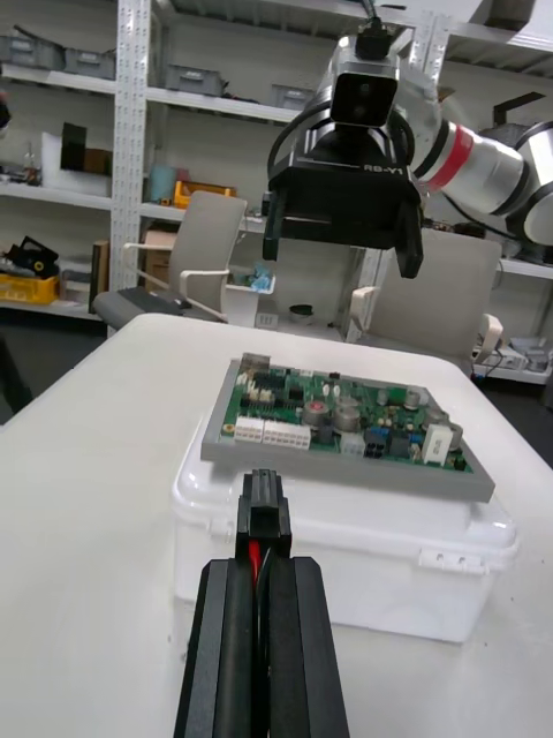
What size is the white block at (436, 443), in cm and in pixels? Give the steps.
Physical size: about 2.5 cm
Opposite edges: (432, 461), (442, 426)
Size in pixels = sqrt((442 - 432)^2 + (461 - 426)^2) = 36 px
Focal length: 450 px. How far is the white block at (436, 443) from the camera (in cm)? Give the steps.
Distance = focal length * physical size / size in pixels = 450 * 2.5 / 36 = 31.2 cm
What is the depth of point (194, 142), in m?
2.921
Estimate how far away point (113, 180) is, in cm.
262.9
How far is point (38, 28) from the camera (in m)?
2.604
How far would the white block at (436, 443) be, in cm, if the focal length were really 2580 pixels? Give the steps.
Distance = focal length * physical size / size in pixels = 2580 * 2.5 / 36 = 179.2 cm
